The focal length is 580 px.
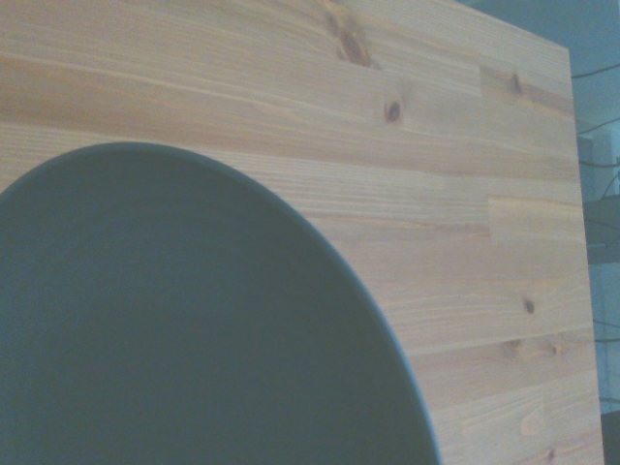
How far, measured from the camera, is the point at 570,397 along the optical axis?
0.617m

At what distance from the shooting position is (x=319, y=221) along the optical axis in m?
0.428

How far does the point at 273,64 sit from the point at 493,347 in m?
0.323

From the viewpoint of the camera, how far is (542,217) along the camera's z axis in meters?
0.618

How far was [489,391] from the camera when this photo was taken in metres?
0.532

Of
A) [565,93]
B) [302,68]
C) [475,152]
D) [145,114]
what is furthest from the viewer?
[565,93]

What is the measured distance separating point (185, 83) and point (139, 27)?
0.134ft

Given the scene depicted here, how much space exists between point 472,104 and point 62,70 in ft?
1.236

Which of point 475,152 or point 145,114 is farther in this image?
point 475,152

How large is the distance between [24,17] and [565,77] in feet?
1.904

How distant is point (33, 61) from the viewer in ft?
1.037

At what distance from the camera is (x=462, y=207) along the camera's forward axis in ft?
1.759

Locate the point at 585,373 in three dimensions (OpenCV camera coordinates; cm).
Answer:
(30.2, 14.6, 64.2)

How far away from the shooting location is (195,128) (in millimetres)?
372

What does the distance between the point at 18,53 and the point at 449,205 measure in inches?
14.06

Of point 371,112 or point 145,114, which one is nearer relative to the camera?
point 145,114

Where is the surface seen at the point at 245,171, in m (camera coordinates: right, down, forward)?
(-0.041, -0.045, 0.393)

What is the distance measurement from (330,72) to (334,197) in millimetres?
97

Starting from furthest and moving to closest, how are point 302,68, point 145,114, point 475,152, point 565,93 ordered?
1. point 565,93
2. point 475,152
3. point 302,68
4. point 145,114

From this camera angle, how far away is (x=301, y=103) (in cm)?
43.0

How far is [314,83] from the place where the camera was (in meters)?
0.439

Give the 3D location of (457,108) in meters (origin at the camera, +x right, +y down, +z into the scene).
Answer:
(0.139, -0.122, 0.546)

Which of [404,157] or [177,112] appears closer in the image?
[177,112]
